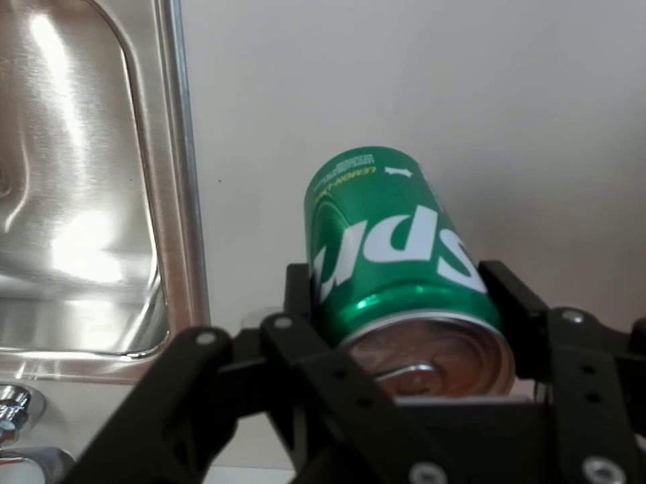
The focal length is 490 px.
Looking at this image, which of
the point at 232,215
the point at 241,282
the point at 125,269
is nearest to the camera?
the point at 232,215

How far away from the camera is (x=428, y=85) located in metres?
0.292

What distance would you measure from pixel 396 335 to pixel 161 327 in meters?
0.339

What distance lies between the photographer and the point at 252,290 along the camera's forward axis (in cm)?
38.5

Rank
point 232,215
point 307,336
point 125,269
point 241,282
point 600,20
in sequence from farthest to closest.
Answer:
1. point 125,269
2. point 241,282
3. point 232,215
4. point 600,20
5. point 307,336

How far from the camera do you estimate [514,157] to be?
318 millimetres

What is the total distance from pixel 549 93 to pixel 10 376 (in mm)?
491

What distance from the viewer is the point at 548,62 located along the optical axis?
0.285 meters

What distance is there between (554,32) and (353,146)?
0.126 m

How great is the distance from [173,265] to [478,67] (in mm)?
248

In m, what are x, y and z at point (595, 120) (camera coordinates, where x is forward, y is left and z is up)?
(0.304, -0.163, 0.073)

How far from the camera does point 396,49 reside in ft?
0.920

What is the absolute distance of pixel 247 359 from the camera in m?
0.117

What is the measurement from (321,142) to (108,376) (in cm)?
29.1

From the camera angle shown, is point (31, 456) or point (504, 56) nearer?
point (504, 56)

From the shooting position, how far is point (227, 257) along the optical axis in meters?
0.366

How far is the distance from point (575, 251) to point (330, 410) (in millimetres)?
327

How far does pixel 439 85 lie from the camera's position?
11.49 inches

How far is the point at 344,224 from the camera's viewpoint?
0.515 feet

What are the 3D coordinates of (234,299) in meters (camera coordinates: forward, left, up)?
(0.391, 0.071, -0.046)

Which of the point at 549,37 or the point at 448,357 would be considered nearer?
the point at 448,357

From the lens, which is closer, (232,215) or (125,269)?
(232,215)

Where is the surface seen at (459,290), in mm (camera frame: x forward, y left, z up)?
(131, -36, -13)
